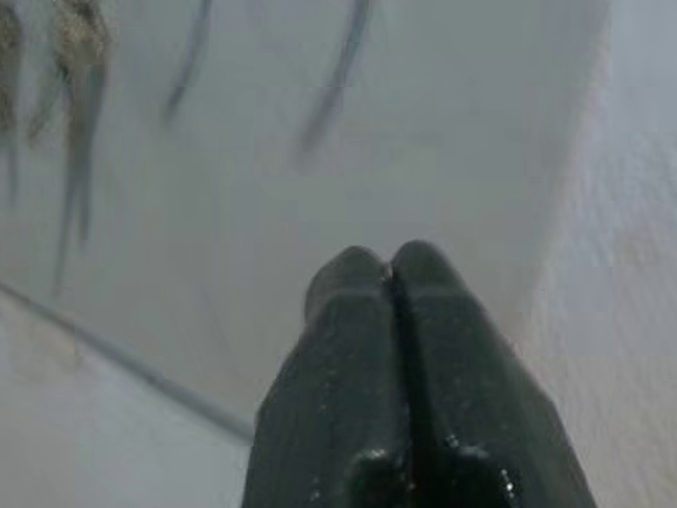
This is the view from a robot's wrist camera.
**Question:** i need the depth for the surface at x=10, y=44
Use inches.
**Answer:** It's roughly 9.8 in from the lens.

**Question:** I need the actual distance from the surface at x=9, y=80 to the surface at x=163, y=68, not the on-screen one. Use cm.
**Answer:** Around 11.0 cm.

